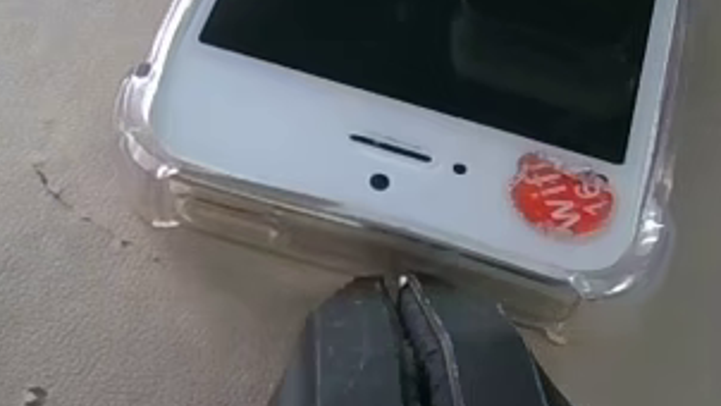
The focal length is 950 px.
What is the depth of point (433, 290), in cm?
9.7
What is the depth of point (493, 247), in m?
0.098
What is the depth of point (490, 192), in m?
0.101
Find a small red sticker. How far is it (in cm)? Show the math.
Location: (562, 194)
Edges: (512, 183), (609, 218)
Apparent size = √((609 − 512)² + (218 − 183)²) = 103 px
Actual size ≈ 1.1 cm
Depth = focal length × actual size / apparent size = 950 × 1.1 / 103 = 10.1 cm
